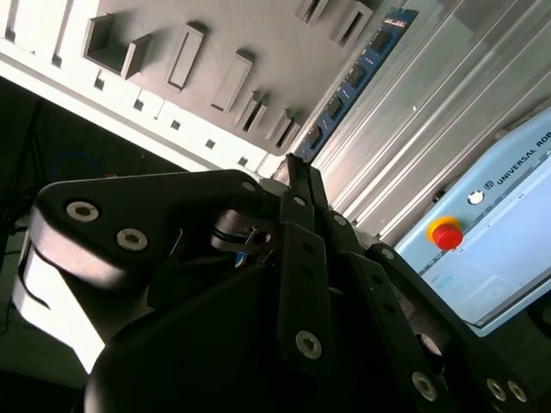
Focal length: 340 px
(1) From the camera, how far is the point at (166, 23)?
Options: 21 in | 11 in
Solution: 11 in
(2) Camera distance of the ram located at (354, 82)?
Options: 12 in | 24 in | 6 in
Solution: 6 in
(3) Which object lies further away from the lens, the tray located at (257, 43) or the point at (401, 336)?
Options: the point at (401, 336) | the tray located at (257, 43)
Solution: the tray located at (257, 43)
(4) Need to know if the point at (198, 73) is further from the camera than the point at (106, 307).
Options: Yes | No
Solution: Yes
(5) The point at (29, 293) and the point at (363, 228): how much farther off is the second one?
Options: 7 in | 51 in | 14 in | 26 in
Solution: 14 in
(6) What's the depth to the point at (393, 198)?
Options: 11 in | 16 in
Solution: 16 in
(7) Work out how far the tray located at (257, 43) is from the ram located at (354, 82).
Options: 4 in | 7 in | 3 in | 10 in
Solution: 7 in
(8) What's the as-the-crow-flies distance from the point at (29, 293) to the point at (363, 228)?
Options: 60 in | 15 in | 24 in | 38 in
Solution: 15 in
